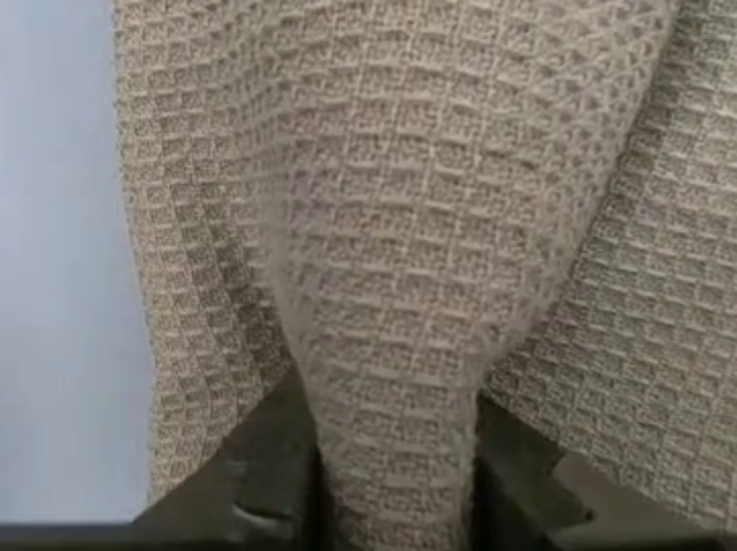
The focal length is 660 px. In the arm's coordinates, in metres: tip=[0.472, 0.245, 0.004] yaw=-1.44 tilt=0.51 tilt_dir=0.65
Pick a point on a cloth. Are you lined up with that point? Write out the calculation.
Cloth: pixel (546, 139)
Where the gripper would land: (373, 385)
Gap right in the image ≈ 0.027 m
Gap up in the image ≈ 0.033 m
Image right, in the arm's axes = (cos(yaw), sin(yaw)) = (cos(-1.44), sin(-1.44)) = (0.130, -0.991)
Image up, in the arm's axes = (-sin(yaw), cos(yaw)) = (0.991, 0.130)
Move = gap right × image right + gap up × image up = 0.027 × (0.130, -0.991) + 0.033 × (0.991, 0.130) = (0.036, -0.022) m
Target = tip + move = (0.472, 0.245) + (0.036, -0.022) = (0.508, 0.223) m
Distance to move = √(0.036² + (-0.022)²) = 0.042 m
Lined up (within 0.02 m)? 0.042 ≥ 0.02, so no
